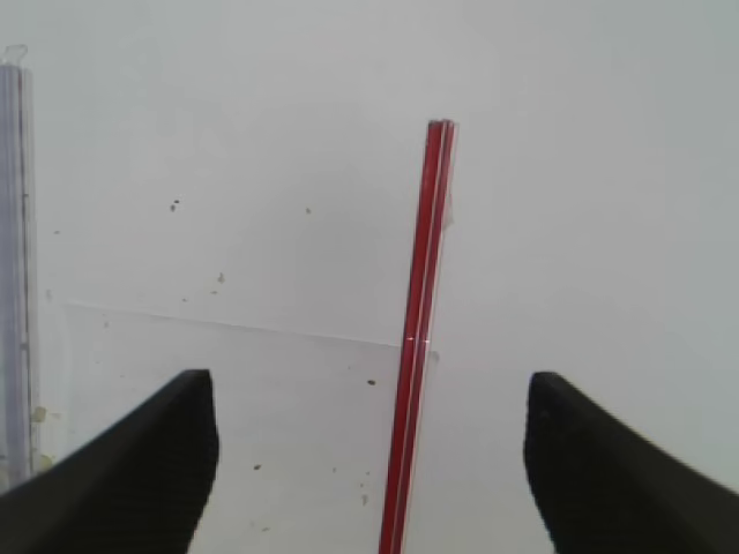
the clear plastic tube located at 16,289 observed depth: 22.9 cm
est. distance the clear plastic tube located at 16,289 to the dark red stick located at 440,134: 18.2 cm
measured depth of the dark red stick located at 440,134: 22.7 cm
